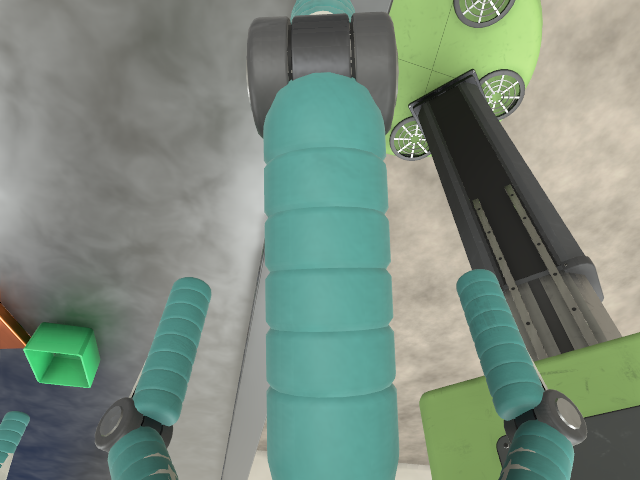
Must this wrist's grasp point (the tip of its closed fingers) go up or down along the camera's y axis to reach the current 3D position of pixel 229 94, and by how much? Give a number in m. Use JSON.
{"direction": "up", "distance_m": 0.131}

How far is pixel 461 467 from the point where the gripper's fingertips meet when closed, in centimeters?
28.9

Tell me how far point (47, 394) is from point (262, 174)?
0.669m

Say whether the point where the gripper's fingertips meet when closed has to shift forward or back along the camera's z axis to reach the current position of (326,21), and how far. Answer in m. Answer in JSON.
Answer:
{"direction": "back", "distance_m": 0.087}

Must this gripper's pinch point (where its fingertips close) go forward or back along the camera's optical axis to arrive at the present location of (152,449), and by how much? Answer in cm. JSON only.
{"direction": "back", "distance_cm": 2.6}

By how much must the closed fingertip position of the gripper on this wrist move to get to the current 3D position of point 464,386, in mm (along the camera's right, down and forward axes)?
(122, 133, 237)

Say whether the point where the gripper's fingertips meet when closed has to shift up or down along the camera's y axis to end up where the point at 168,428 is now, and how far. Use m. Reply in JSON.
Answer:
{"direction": "down", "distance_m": 0.060}

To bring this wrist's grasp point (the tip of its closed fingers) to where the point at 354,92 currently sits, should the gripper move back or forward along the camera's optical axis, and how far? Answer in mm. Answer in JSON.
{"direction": "back", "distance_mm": 89}

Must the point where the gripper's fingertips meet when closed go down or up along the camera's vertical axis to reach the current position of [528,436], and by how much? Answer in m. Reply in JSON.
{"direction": "down", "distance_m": 0.055}

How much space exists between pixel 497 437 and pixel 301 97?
360mm

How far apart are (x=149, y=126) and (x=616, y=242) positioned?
1921 millimetres

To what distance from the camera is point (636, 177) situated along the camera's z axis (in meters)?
1.531

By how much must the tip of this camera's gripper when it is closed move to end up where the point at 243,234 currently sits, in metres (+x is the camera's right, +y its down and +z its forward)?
(-0.097, -0.001, 0.391)

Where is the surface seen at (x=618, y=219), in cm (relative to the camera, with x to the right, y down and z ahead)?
(116.6, -8.0, 166.6)

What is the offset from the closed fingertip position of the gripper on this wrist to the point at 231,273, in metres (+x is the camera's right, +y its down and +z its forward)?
(-0.122, 0.051, 0.439)

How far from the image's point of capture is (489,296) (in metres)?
0.136

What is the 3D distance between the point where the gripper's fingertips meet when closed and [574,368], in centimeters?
29.7

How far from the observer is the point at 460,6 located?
36.93 inches

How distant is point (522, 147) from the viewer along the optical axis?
1.449m

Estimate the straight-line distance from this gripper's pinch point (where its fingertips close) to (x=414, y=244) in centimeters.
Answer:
167.3
